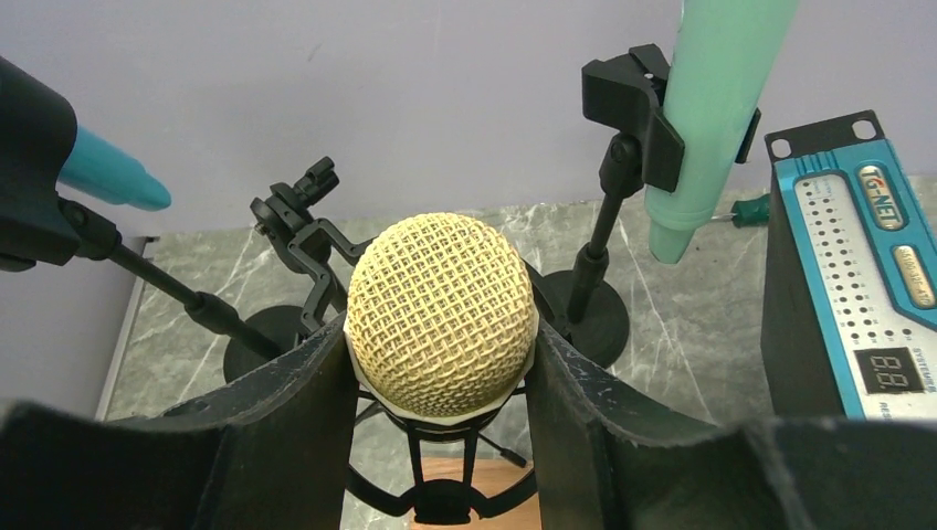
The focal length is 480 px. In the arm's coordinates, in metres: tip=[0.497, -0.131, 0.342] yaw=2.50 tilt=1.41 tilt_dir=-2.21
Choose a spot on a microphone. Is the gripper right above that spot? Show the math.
Microphone: pixel (440, 320)
Going straight down, the gripper lands at: (447, 323)
Offset right in the picture ≈ 0.002 m
Offset up in the picture ≈ -0.014 m
Picture right, in the arm's axes = (cos(yaw), sin(yaw)) = (cos(2.50), sin(2.50)) = (-0.801, 0.598)
Picture up, in the arm's axes = (-sin(yaw), cos(yaw)) = (-0.598, -0.801)
Move = offset right × picture right + offset up × picture up = 0.002 × (-0.801, 0.598) + (-0.014) × (-0.598, -0.801) = (0.007, 0.012) m
Goal = tip + move = (0.497, -0.131) + (0.007, 0.012) = (0.504, -0.119) m
Distance to move = √(0.007² + 0.012²) = 0.014 m
Lined up (within 0.02 m)? 0.014 < 0.02, so yes
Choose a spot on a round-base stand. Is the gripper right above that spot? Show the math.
Round-base stand: pixel (600, 331)
Going straight down, the gripper lands at: (447, 323)
Offset right in the picture ≈ 0.118 m
Offset up in the picture ≈ 0.117 m
Picture right, in the arm's axes = (cos(yaw), sin(yaw)) = (cos(2.50), sin(2.50)) = (-0.801, 0.598)
Picture up, in the arm's axes = (-sin(yaw), cos(yaw)) = (-0.598, -0.801)
Move = offset right × picture right + offset up × picture up = 0.118 × (-0.801, 0.598) + 0.117 × (-0.598, -0.801) = (-0.164, -0.023) m
Goal = tip + move = (0.497, -0.131) + (-0.164, -0.023) = (0.333, -0.154) m
Distance to move = √((-0.164)² + (-0.023)²) = 0.166 m
Lined up (within 0.02 m)? 0.166 ≥ 0.02, so no
